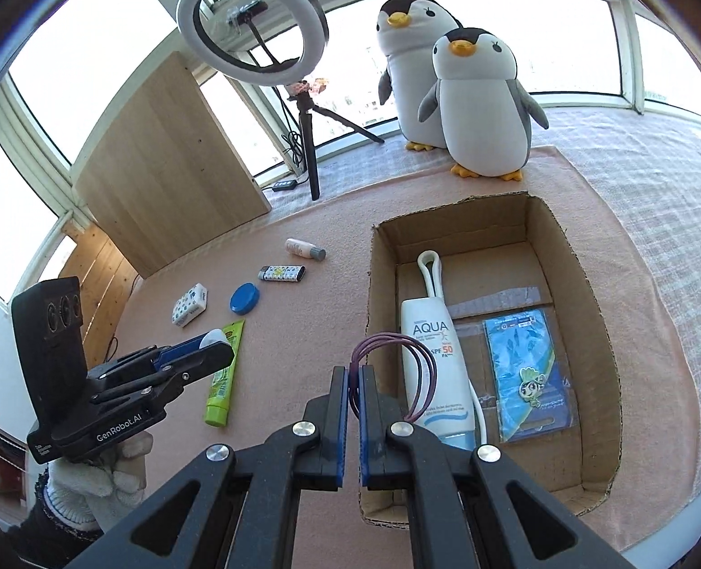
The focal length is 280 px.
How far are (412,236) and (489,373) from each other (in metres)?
0.154

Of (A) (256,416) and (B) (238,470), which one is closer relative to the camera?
(B) (238,470)

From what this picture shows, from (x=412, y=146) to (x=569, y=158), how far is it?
0.282 metres

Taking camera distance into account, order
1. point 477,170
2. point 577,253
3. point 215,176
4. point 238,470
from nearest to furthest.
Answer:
point 238,470
point 577,253
point 477,170
point 215,176

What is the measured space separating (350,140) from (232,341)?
473 mm

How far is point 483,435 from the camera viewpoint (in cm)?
16.2

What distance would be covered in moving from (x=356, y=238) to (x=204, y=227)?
0.411 m

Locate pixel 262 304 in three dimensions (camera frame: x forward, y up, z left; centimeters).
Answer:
(38.2, -2.7, 12.6)

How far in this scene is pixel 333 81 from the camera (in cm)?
45.9

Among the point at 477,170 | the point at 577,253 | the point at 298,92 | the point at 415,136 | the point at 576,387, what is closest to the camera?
the point at 576,387

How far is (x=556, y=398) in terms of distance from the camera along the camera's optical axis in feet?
0.512

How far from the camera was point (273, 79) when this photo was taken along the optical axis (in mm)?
349

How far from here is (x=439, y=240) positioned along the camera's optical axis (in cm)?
27.8

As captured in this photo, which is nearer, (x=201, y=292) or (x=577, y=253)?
(x=577, y=253)

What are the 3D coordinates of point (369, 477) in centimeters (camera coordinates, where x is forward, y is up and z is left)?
(6.2, -5.2, -0.5)

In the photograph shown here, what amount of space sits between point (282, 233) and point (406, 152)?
27.0 cm

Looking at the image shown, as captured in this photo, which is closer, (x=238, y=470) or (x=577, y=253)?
(x=238, y=470)

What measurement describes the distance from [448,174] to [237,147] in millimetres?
489

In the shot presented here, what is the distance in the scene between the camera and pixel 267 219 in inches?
20.80

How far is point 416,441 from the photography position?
0.069 meters

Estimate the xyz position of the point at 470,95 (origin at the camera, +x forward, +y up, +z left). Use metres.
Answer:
(0.250, 0.226, -0.139)

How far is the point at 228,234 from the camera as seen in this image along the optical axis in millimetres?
579

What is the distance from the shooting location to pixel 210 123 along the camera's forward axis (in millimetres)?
410
